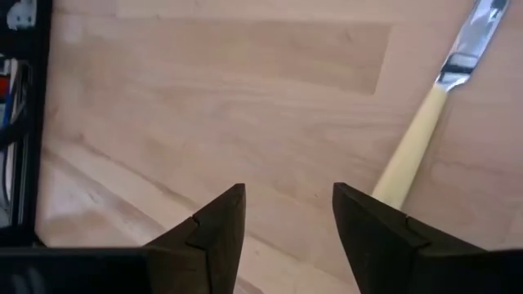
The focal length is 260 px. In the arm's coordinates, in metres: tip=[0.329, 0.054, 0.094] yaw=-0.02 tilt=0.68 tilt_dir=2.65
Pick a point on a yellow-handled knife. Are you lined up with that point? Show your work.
Yellow-handled knife: at (393, 187)
Spot straight below the gripper: (358, 166)
Error right in the image ≈ 0.023 m
Error up in the image ≈ -0.013 m
Image right, in the arm's axes = (cos(yaw), sin(yaw)) = (cos(-0.02), sin(-0.02)) = (1.000, -0.020)
Image up, in the arm's axes = (-sin(yaw), cos(yaw)) = (0.020, 1.000)
Move = error right × image right + error up × image up = 0.023 × (1.000, -0.020) + (-0.013) × (0.020, 1.000) = (0.023, -0.013) m
Target = tip + move = (0.329, 0.054) + (0.023, -0.013) = (0.352, 0.041) m
Distance to move = √(0.023² + (-0.013)²) = 0.026 m
Lined up (within 0.02 m)? 0.026 ≥ 0.02, so no
